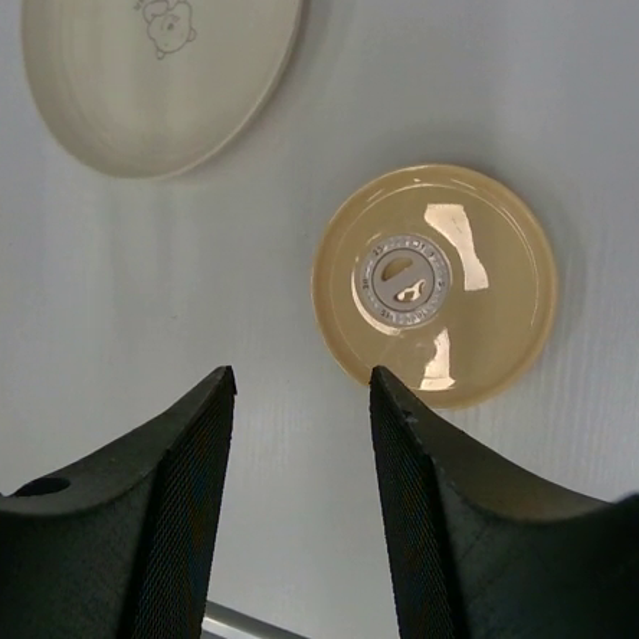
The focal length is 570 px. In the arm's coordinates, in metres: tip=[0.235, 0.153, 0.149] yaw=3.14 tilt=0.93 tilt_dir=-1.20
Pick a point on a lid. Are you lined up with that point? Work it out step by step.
Lid: pixel (435, 279)
Spot straight below the gripper: (422, 334)
Offset right in the picture ≈ 0.006 m
Offset up in the picture ≈ 0.025 m
Picture right, in the arm's axes = (cos(yaw), sin(yaw)) = (cos(3.14), sin(3.14)) = (-1.000, 0.002)
Picture up, in the arm's axes = (-sin(yaw), cos(yaw)) = (-0.002, -1.000)
Move = offset right × picture right + offset up × picture up = 0.006 × (-1.000, 0.002) + 0.025 × (-0.002, -1.000) = (-0.006, -0.025) m
Target = tip + move = (0.235, 0.153) + (-0.006, -0.025) = (0.229, 0.128) m
Distance to move = √((-0.006)² + (-0.025)²) = 0.026 m
Lined up (within 0.02 m)? 0.026 ≥ 0.02, so no
